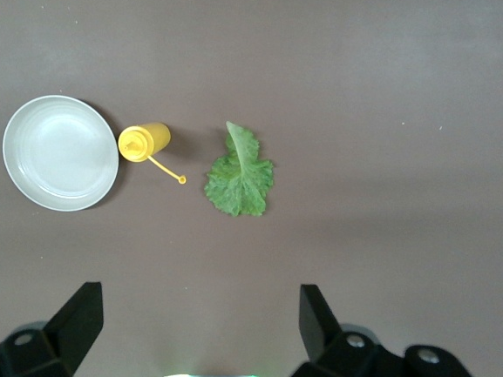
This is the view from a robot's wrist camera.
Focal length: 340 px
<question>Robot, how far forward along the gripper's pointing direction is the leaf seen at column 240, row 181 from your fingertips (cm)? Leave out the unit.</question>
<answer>41.1</answer>
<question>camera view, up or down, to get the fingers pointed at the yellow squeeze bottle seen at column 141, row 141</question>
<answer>up</answer>
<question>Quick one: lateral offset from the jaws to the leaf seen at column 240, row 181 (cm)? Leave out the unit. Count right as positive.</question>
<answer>3.8</answer>
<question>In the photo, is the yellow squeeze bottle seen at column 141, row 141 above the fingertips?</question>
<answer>Yep</answer>
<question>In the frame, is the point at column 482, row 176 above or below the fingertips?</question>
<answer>Above</answer>
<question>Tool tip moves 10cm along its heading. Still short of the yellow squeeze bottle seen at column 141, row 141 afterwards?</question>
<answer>Yep</answer>
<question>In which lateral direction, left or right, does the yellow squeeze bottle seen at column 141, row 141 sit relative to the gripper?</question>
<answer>left</answer>
